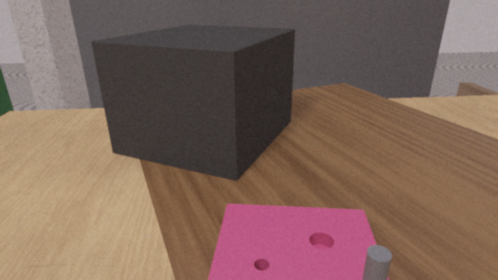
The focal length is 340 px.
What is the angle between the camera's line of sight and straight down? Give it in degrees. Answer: 66
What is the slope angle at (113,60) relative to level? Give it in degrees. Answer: 90
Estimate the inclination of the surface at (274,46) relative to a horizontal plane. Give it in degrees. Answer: 90
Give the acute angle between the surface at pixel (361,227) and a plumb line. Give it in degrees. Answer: 90
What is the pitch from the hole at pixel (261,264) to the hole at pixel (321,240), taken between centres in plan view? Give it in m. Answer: 0.03
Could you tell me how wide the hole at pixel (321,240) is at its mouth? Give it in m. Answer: 0.01
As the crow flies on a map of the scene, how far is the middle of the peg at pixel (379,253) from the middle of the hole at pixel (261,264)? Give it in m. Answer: 0.04
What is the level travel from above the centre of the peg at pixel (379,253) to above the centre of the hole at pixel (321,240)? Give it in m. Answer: 0.04
